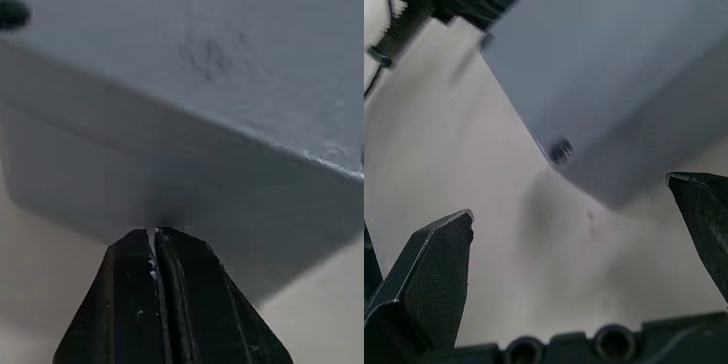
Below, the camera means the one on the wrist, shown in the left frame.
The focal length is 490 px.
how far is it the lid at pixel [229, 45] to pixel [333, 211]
Approximately 3.0 cm.
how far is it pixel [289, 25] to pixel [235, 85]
Approximately 1.8 cm.
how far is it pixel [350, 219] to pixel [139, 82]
Approximately 3.9 cm.
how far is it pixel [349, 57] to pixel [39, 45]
Approximately 4.9 cm.
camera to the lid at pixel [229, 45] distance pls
Around 8.0 cm.
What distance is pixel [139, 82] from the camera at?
It's about 7.2 cm away.
